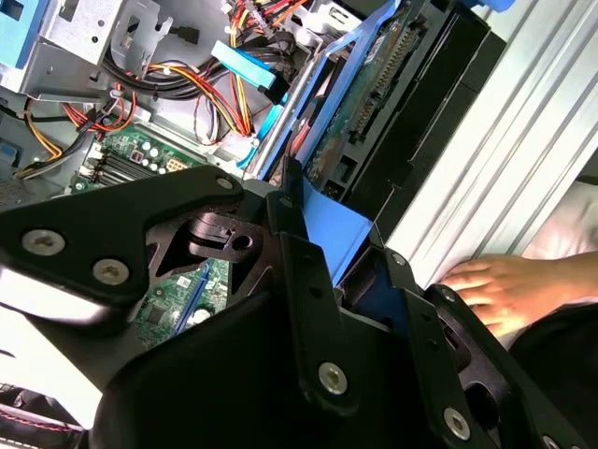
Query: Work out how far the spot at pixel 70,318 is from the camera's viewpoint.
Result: 6.2 cm
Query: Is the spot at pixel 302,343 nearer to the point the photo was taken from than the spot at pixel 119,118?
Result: yep
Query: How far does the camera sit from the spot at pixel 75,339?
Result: 6.3 cm
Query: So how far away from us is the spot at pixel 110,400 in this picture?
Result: 5.4 cm
